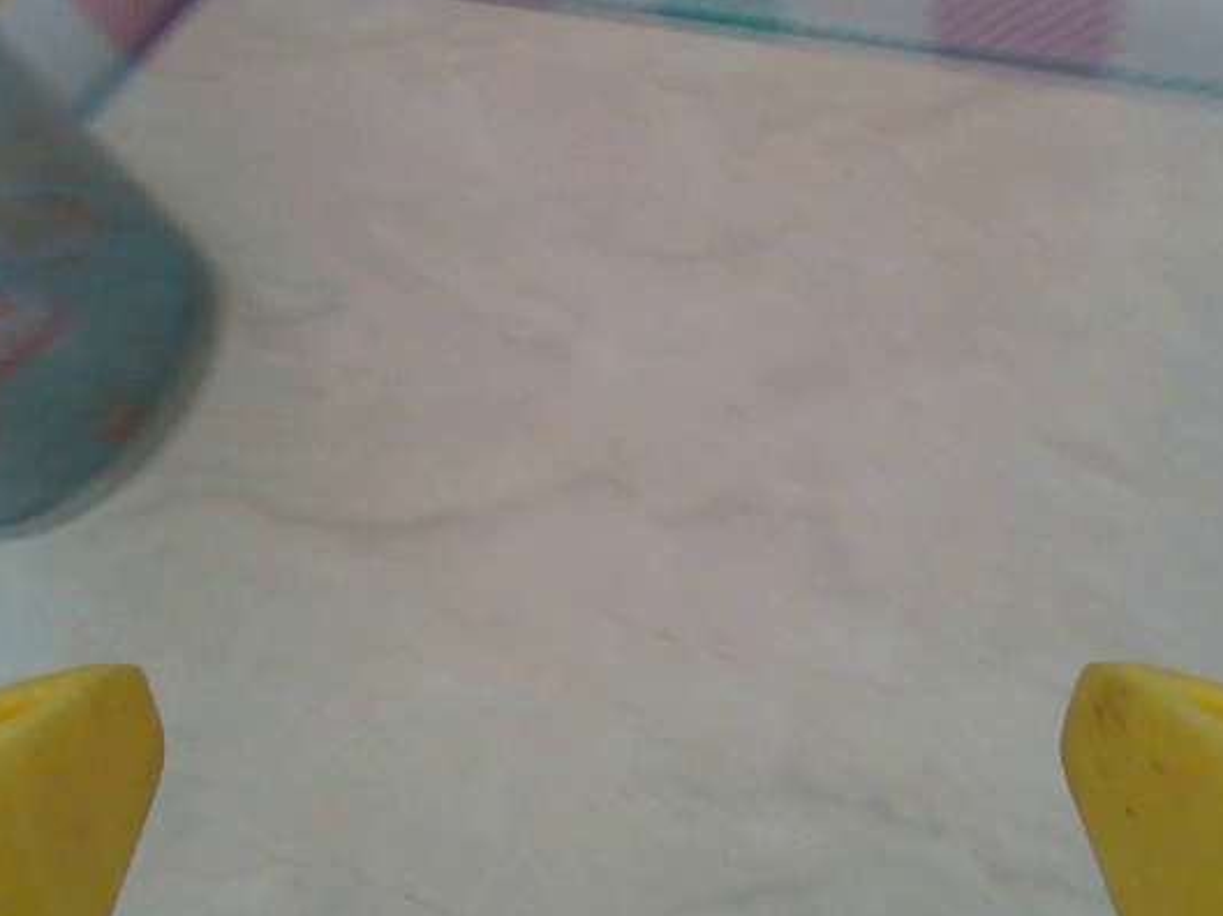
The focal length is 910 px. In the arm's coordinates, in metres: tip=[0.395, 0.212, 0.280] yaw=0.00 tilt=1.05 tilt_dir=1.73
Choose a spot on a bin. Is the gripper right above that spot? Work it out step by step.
Bin: at (8, 343)
Where the gripper would land: (812, 874)
Error right in the image ≈ -0.319 m
Error up in the image ≈ 0.206 m
Image right, in the arm's axes = (cos(yaw), sin(yaw)) = (cos(0.00), sin(0.00)) = (1.000, 0.000)
Image up, in the arm's axes = (-sin(yaw), cos(yaw)) = (0.000, 1.000)
Move = error right × image right + error up × image up = -0.319 × (1.000, 0.000) + 0.206 × (0.000, 1.000) = (-0.319, 0.206) m
Goal = tip + move = (0.395, 0.212) + (-0.319, 0.206) = (0.076, 0.418) m
Distance to move = √((-0.319)² + 0.206²) = 0.380 m
Lined up (within 0.02 m)? 0.380 ≥ 0.02, so no
